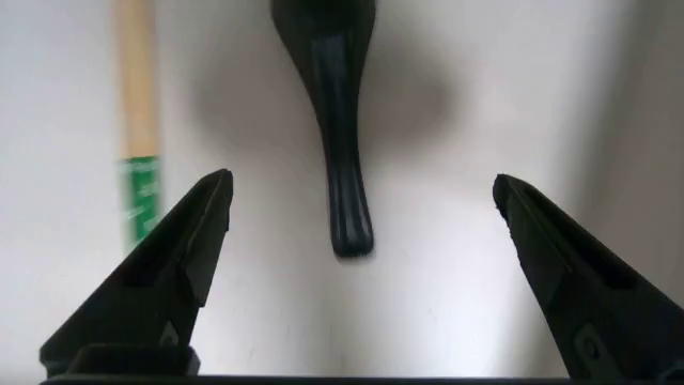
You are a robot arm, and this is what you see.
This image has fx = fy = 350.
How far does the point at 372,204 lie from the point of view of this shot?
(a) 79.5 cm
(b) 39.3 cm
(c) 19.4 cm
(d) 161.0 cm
(c) 19.4 cm
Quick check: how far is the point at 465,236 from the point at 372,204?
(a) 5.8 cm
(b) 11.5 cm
(a) 5.8 cm
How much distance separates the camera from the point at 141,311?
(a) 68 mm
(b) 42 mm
(a) 68 mm
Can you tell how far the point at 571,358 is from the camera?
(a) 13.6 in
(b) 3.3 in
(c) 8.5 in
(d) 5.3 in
(b) 3.3 in
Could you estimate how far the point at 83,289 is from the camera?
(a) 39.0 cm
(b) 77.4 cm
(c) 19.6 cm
(c) 19.6 cm
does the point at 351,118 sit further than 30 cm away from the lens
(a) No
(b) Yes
(a) No
